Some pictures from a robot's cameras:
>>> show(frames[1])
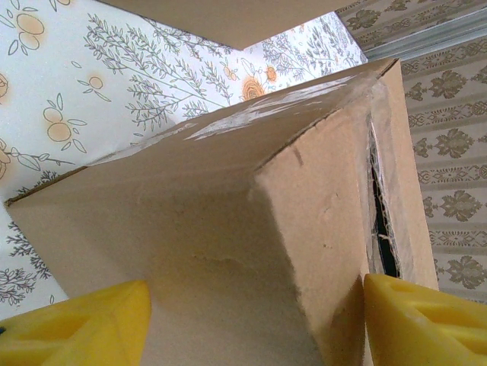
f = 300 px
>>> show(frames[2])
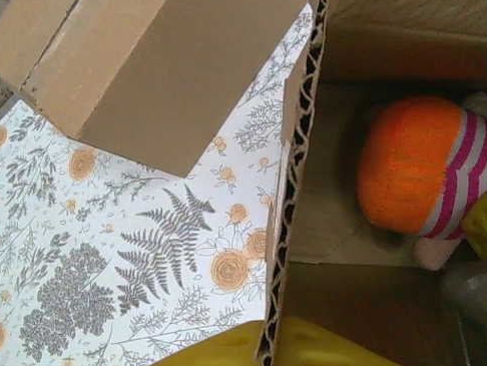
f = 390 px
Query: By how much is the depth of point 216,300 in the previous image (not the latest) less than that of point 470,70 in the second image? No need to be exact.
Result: 125 mm
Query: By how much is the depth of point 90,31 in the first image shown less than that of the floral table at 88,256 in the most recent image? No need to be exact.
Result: 268 mm
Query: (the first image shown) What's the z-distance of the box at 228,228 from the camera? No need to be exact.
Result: around 63 mm
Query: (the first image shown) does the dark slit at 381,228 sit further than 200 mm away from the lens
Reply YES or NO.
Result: NO
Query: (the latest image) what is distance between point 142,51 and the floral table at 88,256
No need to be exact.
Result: around 277 mm
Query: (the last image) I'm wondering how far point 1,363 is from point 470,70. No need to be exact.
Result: around 577 mm
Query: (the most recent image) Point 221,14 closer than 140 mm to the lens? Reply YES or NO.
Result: NO
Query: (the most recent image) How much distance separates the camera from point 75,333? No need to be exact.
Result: around 448 mm
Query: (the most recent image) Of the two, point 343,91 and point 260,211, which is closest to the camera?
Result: point 343,91
